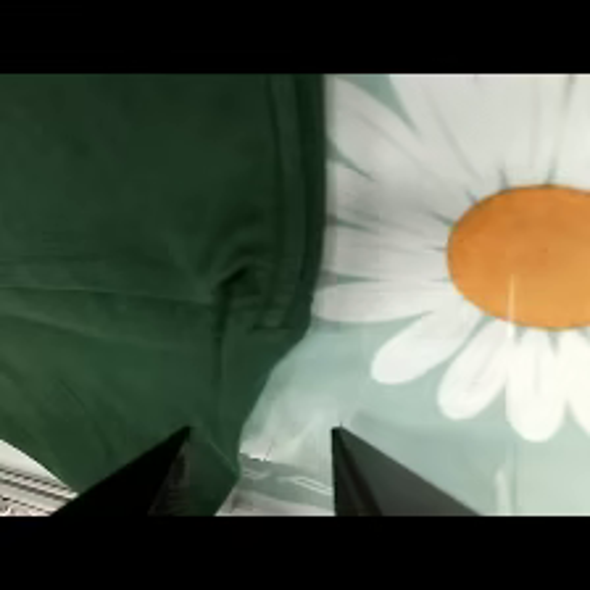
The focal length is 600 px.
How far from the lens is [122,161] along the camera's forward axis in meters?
0.155

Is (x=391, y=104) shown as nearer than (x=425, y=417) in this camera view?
Yes

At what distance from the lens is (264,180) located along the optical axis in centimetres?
14.2

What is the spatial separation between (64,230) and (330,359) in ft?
0.299

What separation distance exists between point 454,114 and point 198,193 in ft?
0.217

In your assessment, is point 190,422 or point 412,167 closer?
point 412,167

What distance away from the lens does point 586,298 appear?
0.421 ft

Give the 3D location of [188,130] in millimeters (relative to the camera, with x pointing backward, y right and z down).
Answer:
(-140, -16, -46)

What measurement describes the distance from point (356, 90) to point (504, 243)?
44 millimetres

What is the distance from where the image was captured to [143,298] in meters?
0.199

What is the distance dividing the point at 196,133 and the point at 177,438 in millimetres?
90

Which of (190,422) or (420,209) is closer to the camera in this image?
(420,209)

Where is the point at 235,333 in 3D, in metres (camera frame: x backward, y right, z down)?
(-0.191, -0.006, 0.001)

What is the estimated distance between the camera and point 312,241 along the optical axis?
14.9cm

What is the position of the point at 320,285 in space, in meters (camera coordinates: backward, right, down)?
(-0.160, 0.017, -0.011)

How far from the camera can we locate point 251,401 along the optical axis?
218 millimetres

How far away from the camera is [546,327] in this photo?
14.2 centimetres

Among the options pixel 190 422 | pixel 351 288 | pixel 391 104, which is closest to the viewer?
pixel 391 104

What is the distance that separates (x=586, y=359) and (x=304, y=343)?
0.245ft

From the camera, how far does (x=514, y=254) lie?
0.417 ft

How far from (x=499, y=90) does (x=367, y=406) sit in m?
0.112

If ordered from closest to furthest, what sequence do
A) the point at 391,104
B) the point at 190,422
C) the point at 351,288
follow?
the point at 391,104, the point at 351,288, the point at 190,422

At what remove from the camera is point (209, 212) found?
157 millimetres
